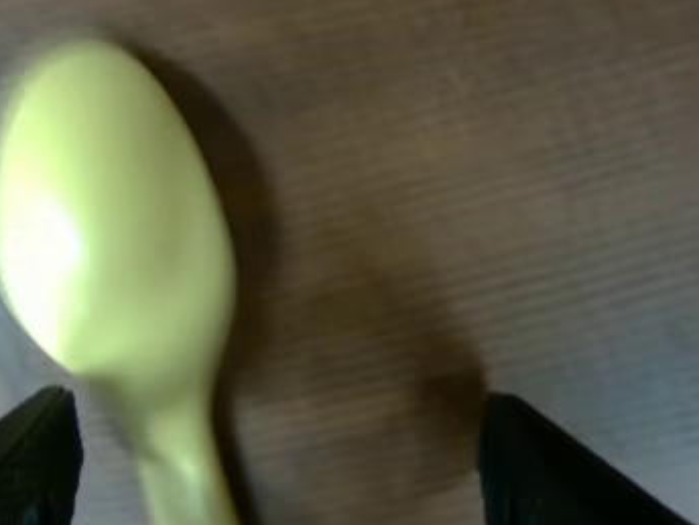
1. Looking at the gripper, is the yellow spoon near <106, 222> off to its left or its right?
Left
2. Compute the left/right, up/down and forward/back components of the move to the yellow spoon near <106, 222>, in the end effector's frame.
Left by 2.3 cm, up by 2.9 cm and forward by 0.7 cm
